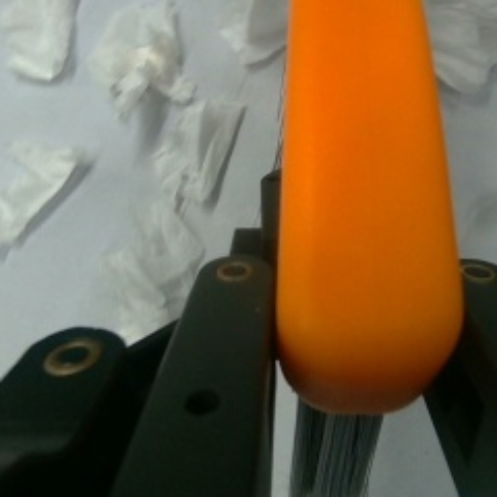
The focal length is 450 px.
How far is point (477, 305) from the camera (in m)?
0.074
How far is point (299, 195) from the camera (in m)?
0.071
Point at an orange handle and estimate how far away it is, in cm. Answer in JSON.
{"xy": [369, 293], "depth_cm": 6.6}
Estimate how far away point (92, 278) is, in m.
0.192
